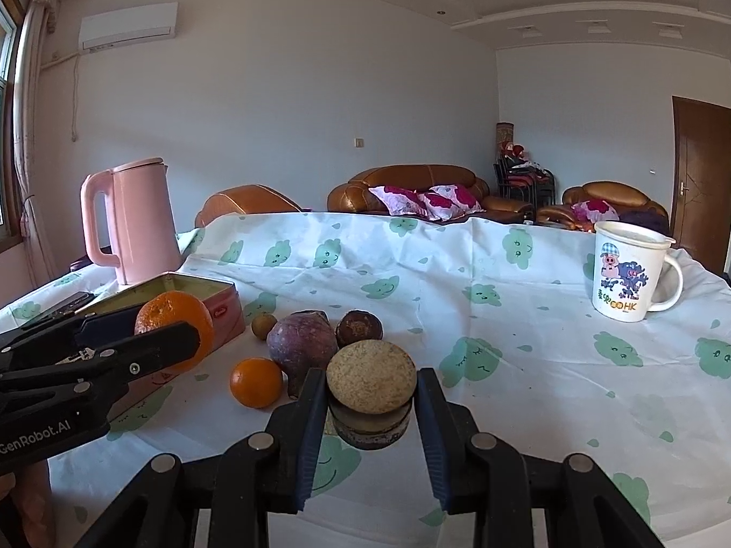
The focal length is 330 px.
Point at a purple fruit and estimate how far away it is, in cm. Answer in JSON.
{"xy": [302, 344], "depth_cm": 22.0}
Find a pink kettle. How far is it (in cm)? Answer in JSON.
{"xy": [138, 221], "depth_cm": 46.2}
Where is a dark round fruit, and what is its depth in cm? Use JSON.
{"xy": [358, 327], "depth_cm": 26.8}
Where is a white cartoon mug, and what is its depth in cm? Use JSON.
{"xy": [629, 272], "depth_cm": 26.6}
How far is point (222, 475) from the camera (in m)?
0.063
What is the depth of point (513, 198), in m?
3.770
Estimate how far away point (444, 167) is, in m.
3.394
